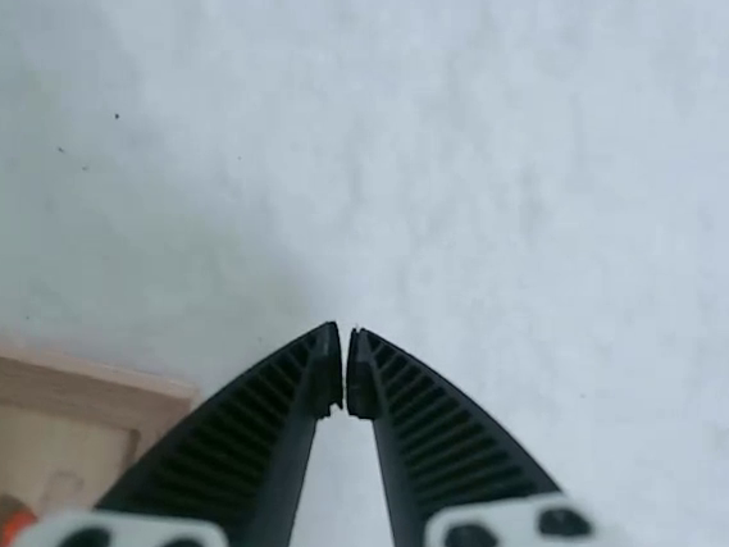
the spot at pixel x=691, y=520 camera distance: 15 cm
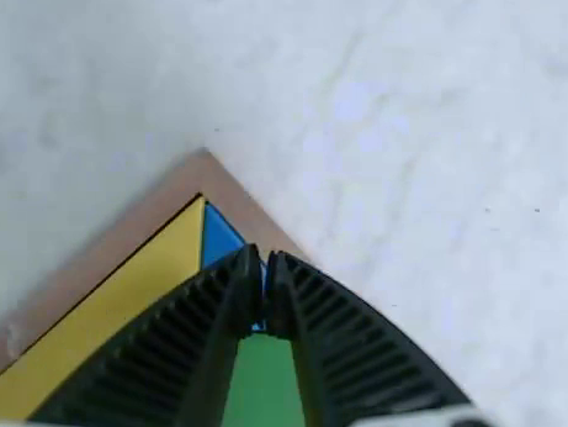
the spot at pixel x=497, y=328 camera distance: 17 cm
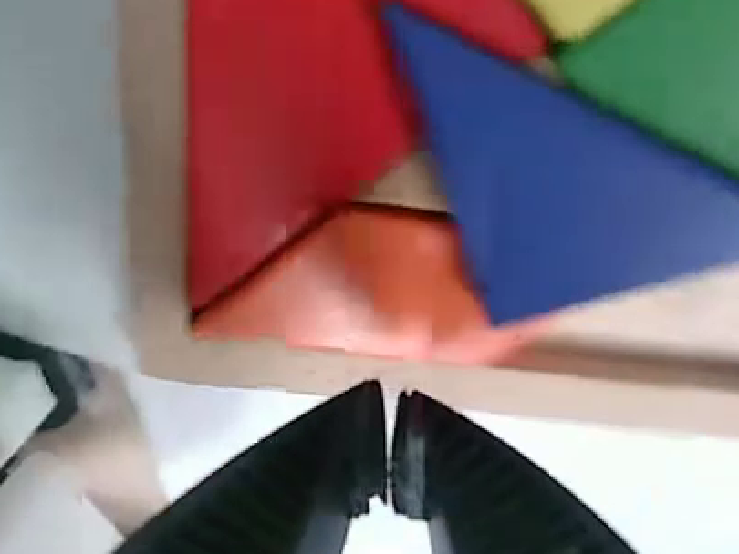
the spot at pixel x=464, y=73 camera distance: 11 cm
